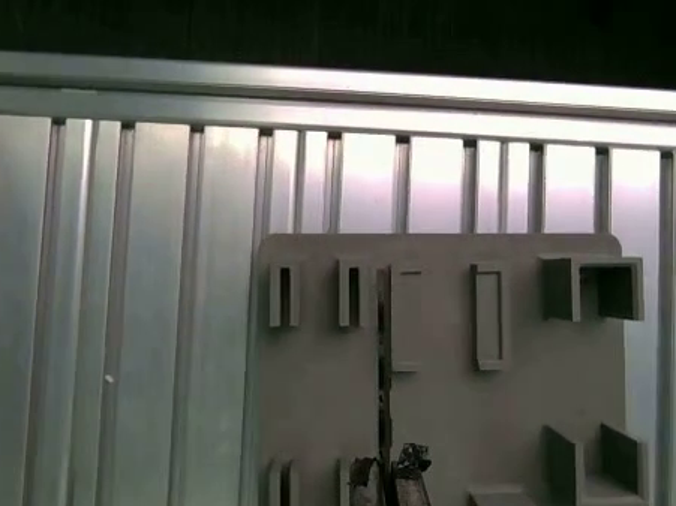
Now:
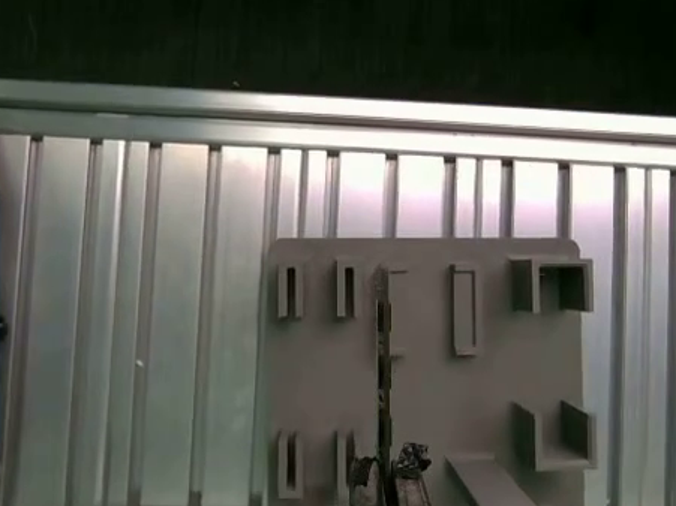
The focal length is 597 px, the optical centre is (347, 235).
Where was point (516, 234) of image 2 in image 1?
[547, 229]
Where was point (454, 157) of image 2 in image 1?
[475, 140]
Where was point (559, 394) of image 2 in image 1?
[600, 416]
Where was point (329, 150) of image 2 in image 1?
[329, 131]
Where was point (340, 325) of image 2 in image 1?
[344, 336]
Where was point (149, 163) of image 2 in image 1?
[120, 147]
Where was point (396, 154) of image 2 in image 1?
[408, 136]
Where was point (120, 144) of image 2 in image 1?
[87, 124]
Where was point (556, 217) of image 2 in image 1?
[593, 210]
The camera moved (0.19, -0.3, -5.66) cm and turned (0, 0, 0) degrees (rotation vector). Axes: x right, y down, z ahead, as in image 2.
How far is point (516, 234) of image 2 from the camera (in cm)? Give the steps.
In image 1: (547, 229)
Lens distortion: small
Without the rotation = (547, 229) rotated by (0, 0, 0) degrees = (547, 229)
Shift in x = 547 - 516 = 31 px
Pixels from centre = 547 - 347 = 200 px
Depth = (focal length × move right - pixels from centre × move ahead) / shift = (597 × 0.19 - 200 × (-5.66)) / 31 = (113.43 - (-1132)) / 31 = 1245.43 / 31 = 40.2 cm
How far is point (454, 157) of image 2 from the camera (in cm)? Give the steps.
In image 1: (475, 140)
Lens distortion: small
Without the rotation = (475, 140) rotated by (0, 0, 0) degrees = (475, 140)
Shift in x = 475 - 454 = 21 px
Pixels from centre = 475 - 347 = 128 px
Depth = (focal length × move right - pixels from centre × move ahead) / shift = (597 × 0.19 - 128 × (-5.66)) / 21 = (113.43 - (-724.48)) / 21 = 837.91 / 21 = 39.9 cm
